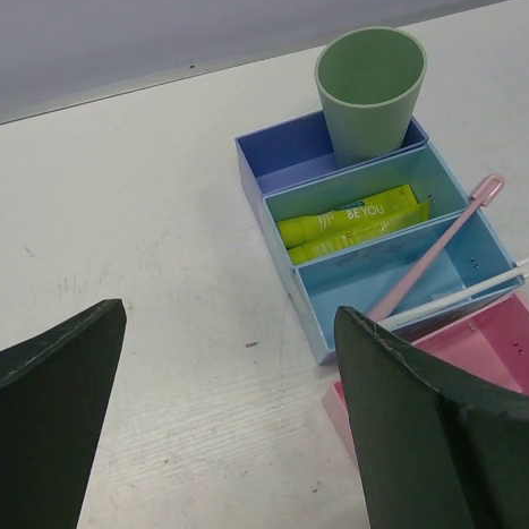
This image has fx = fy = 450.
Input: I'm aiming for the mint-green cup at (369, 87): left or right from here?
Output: Pretty sure it's right.
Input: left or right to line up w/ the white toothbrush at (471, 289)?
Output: Easy: right.
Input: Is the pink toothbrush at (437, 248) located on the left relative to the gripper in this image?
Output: No
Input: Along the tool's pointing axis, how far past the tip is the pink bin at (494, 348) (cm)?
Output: 11.1 cm or so.
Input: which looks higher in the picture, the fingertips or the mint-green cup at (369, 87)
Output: In the picture, the mint-green cup at (369, 87) appears higher than the fingertips.
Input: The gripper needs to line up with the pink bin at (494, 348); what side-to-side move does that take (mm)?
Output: 227 mm to the right to line up with the pink bin at (494, 348).
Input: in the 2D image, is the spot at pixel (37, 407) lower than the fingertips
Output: Yes.
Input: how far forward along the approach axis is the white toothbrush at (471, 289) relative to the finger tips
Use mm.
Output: 130 mm in the pointing direction.
